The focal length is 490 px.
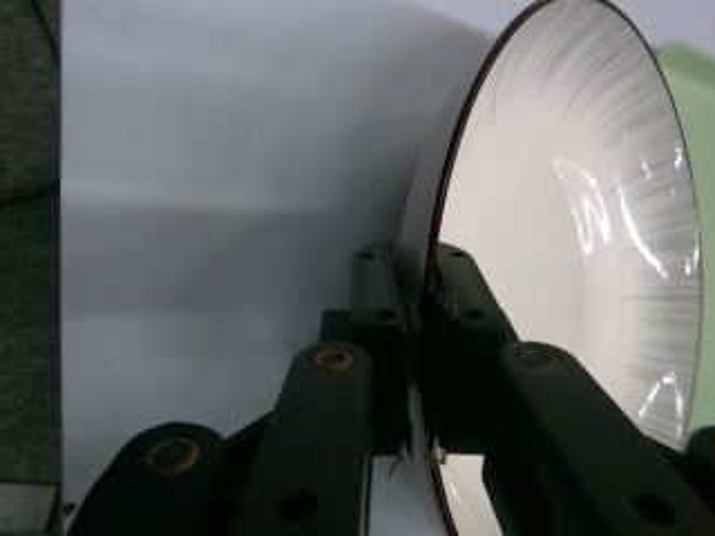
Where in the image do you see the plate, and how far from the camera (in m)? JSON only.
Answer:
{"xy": [570, 224], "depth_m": 0.196}

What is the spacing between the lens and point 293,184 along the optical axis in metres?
0.14

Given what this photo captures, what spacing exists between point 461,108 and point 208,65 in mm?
75

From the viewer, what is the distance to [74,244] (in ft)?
0.38

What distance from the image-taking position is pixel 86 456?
112 mm

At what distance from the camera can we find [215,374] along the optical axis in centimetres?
12.8

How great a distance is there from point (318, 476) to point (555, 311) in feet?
0.54

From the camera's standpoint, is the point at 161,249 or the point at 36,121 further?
the point at 36,121

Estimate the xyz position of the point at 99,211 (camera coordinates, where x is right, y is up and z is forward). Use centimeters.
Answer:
(-6.3, 1.4, 11.8)

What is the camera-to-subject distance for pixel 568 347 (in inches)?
7.71

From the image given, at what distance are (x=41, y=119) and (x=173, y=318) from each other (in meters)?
0.75

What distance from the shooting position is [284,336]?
13.9cm

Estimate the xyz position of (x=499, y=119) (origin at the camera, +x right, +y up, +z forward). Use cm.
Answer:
(4.8, 5.0, 16.3)

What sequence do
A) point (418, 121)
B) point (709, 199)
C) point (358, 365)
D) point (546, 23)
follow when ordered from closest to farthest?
point (358, 365), point (546, 23), point (418, 121), point (709, 199)

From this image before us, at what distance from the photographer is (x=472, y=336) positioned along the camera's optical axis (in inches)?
3.00

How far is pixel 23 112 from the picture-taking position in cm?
69.6

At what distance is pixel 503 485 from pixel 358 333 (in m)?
0.03

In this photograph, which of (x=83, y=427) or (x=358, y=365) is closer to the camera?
(x=358, y=365)
